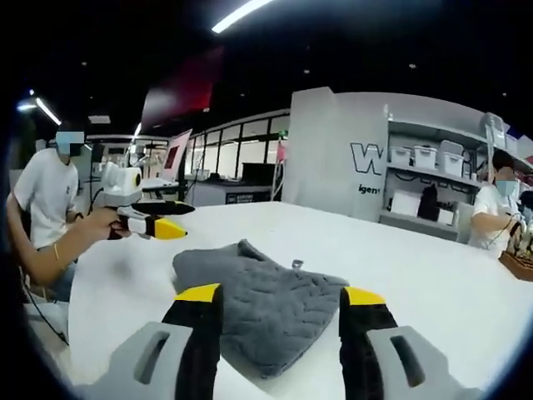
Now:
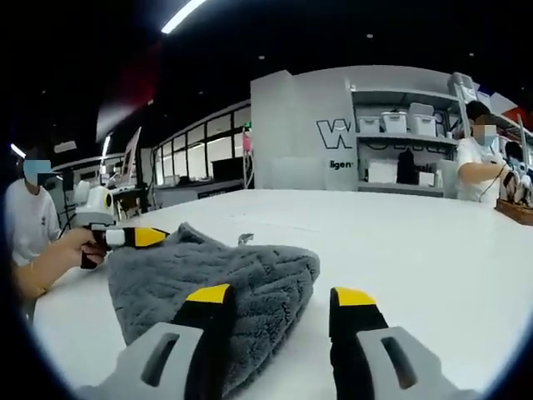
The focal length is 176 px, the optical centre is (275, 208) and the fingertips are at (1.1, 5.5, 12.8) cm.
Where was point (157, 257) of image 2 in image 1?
[228, 268]
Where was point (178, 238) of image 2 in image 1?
[238, 252]
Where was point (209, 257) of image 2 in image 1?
[269, 274]
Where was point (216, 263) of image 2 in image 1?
[276, 280]
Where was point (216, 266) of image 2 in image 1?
[276, 282]
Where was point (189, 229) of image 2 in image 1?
[249, 246]
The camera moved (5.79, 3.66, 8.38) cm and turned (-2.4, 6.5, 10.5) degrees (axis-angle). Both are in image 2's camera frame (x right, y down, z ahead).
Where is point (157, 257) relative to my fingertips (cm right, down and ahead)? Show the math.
In image 1: (228, 268)
Lens distortion: too large to triangulate
Depth by eye ≈ 17.5 cm
Right of the camera ≈ -14.4 cm
Down from the camera ≈ 6.1 cm
Offset = (right, down, depth) − fingertips = (-14.4, 6.1, 17.5) − (1.1, 5.5, 12.8) = (-15.5, 0.6, 4.7) cm
Between the fingers? no
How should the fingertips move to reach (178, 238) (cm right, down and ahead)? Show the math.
In image 1: (238, 252)
Lens distortion: too large to triangulate
Depth by eye ≈ 24.3 cm
Right of the camera ≈ -15.1 cm
Down from the camera ≈ 4.8 cm
Offset = (right, down, depth) − fingertips = (-15.1, 4.8, 24.3) − (1.1, 5.5, 12.8) = (-16.2, -0.7, 11.5) cm
Between the fingers? no
